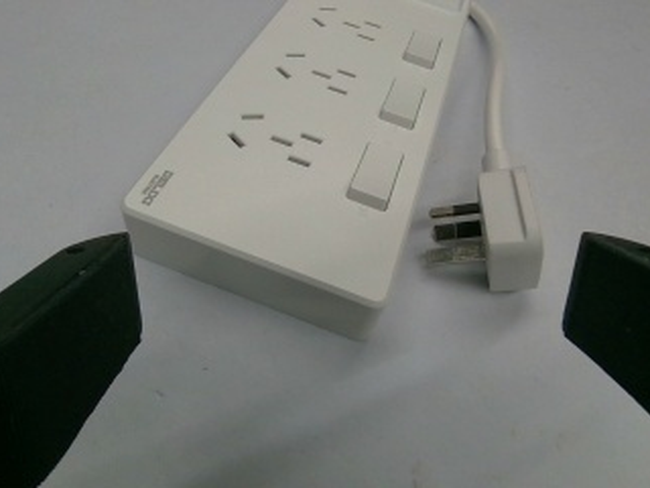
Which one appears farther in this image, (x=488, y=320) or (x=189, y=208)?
(x=488, y=320)

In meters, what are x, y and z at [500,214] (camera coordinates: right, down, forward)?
(0.057, -0.010, 0.143)

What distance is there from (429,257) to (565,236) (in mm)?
68

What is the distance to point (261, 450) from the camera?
123mm

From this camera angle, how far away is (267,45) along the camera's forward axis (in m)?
0.187

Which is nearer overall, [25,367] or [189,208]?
[25,367]

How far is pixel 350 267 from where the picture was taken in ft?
0.432

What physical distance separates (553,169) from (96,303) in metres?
0.202

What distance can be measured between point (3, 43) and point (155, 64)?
6.8 cm

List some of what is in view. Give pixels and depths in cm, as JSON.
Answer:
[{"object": "plug", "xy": [506, 230], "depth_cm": 13.9}, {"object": "power strip", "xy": [289, 173], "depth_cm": 14.8}]

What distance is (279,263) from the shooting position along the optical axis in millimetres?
129

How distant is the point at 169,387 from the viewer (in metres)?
0.128

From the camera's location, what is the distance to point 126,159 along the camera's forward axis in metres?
0.173

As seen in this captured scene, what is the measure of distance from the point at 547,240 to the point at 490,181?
0.051 m

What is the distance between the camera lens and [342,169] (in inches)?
6.02

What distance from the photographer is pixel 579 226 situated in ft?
0.620

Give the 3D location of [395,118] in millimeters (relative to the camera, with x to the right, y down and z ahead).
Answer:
(27, -48, 170)

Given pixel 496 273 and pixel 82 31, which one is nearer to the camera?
pixel 496 273
